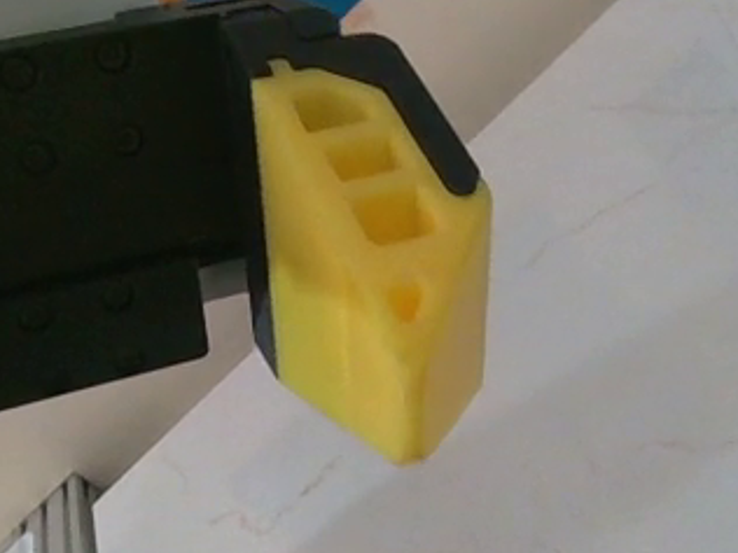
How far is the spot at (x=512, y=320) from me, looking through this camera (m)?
0.595 metres
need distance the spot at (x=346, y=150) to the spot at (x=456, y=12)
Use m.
0.702 metres
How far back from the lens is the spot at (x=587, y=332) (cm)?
54.5 centimetres
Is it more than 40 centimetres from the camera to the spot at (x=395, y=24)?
Yes
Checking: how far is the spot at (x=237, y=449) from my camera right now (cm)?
69.8 centimetres
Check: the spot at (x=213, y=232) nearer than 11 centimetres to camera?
No
